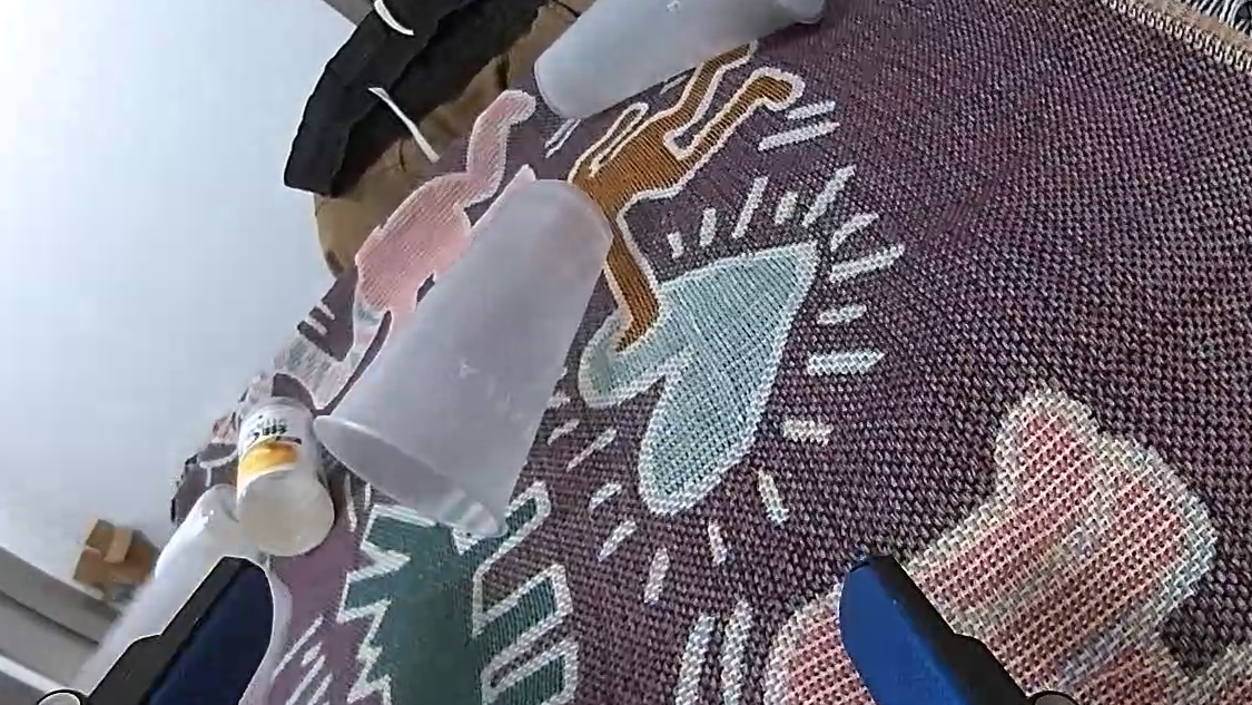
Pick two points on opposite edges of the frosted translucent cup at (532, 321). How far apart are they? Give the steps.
Physical size ≈ 16.0 cm
Opposite edges: (393, 495), (609, 227)
Apparent size = √((609 - 393)² + (495 - 227)²) = 344 px
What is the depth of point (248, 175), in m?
1.70
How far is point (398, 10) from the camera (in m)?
0.69
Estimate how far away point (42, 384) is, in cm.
190.9
